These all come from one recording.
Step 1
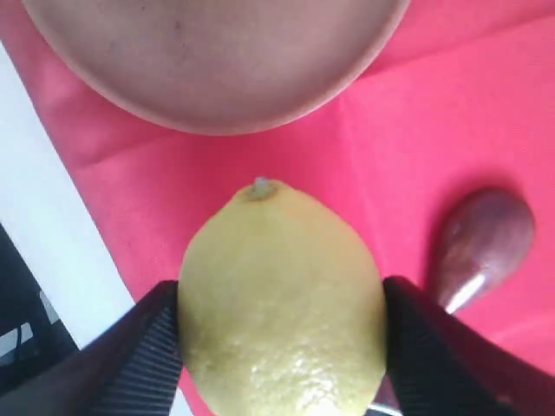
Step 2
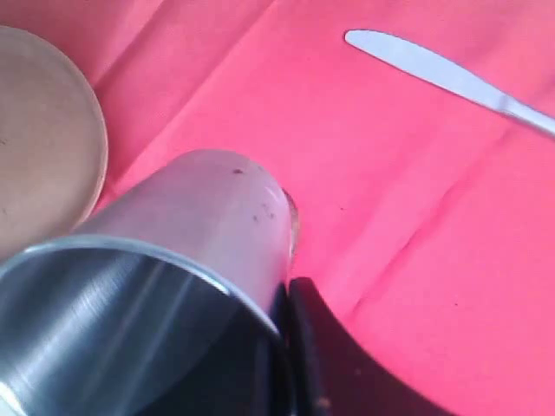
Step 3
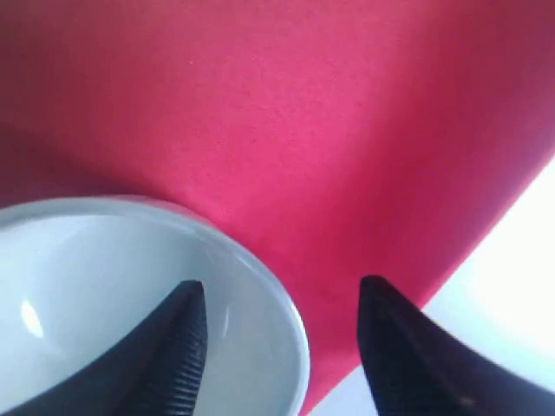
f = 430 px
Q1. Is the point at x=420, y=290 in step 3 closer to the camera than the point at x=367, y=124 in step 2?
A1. Yes.

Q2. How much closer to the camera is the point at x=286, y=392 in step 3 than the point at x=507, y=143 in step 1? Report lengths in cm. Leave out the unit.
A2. 3.0

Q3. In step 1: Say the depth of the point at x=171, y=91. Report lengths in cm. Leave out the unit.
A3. 17.4

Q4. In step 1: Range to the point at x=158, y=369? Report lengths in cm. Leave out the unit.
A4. 9.7

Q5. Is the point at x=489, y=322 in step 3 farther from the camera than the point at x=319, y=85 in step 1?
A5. Yes.

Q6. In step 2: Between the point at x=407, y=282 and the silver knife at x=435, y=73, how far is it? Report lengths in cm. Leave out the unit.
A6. 12.5

